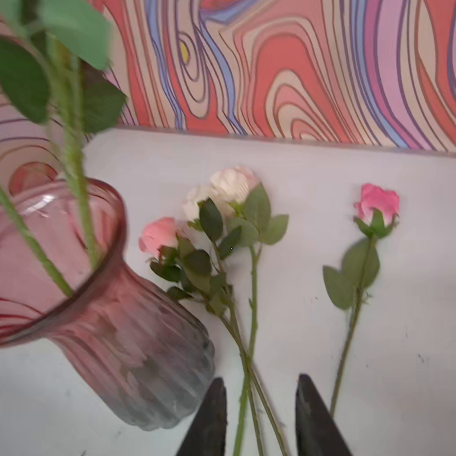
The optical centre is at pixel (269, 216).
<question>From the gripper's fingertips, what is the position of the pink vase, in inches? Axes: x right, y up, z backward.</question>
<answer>(-3.1, -1.2, -4.3)</answer>
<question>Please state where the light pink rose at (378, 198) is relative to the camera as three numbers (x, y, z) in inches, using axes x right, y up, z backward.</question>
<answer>(5.9, 1.0, -14.3)</answer>
